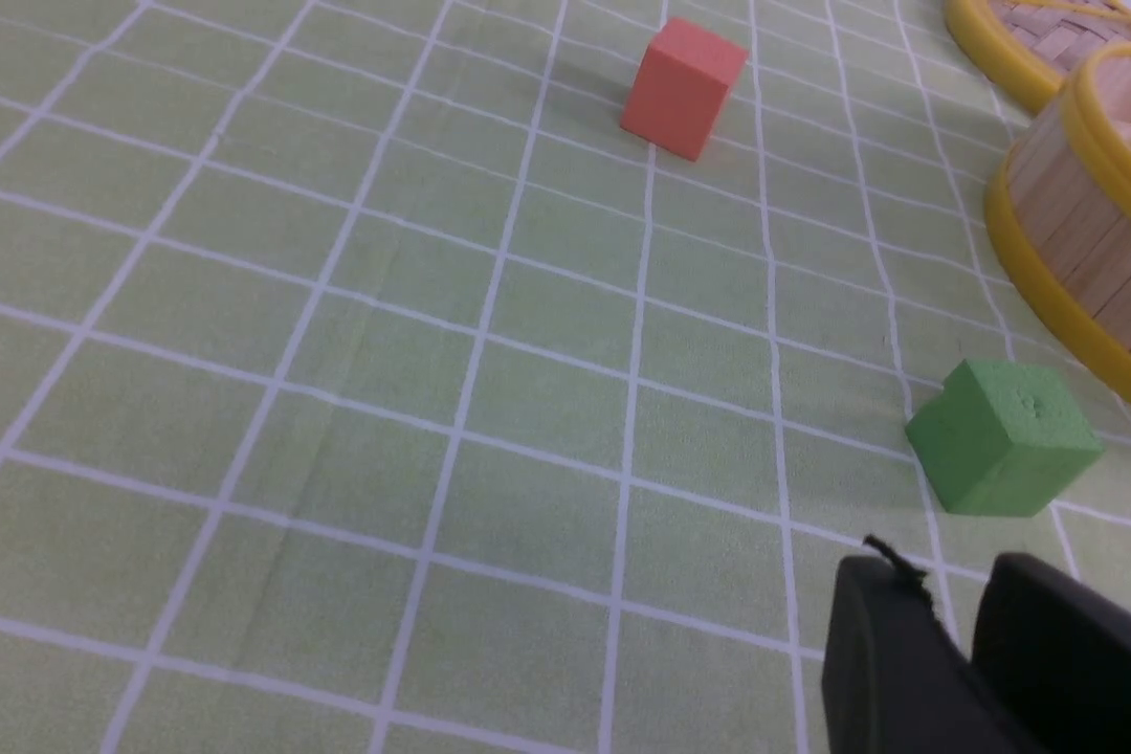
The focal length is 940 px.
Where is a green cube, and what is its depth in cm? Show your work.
Position in the image: (1004, 441)
Endpoints: (930, 482), (1068, 392)
Apparent span = sqrt((1068 - 930)^2 + (482 - 392)^2) = 165 px
Physical span ≈ 4.9 cm
Depth = focal length * physical span / apparent span = 940 * 4.9 / 165 = 27.9 cm
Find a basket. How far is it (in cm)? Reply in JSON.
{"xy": [1121, 265], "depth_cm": 35.2}
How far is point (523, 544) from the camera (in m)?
0.234
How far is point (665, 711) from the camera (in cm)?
21.5
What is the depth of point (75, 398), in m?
0.224
